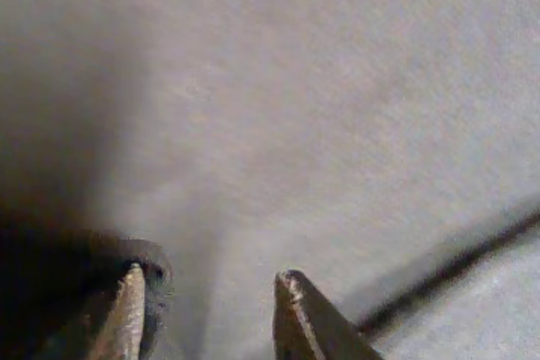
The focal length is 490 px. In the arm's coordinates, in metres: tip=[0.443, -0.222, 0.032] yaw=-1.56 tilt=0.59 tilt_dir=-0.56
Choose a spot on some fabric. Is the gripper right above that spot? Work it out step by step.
Fabric: at (276, 54)
Where the gripper would land: (160, 245)
Offset right in the image: about 0.034 m
Offset up in the image: about 0.053 m
Image right, in the arm's axes = (cos(yaw), sin(yaw)) = (cos(-1.56), sin(-1.56)) = (0.011, -1.000)
Image up, in the arm's axes = (-sin(yaw), cos(yaw)) = (1.000, 0.011)
Move = offset right * image right + offset up * image up = 0.034 * (0.011, -1.000) + 0.053 * (1.000, 0.011) = (0.053, -0.033) m
Target = tip + move = (0.443, -0.222) + (0.053, -0.033) = (0.496, -0.255) m
Distance to move = sqrt(0.053^2 + (-0.033)^2) = 0.062 m
Lined up (within 0.02 m)? 0.062 >= 0.02, so no
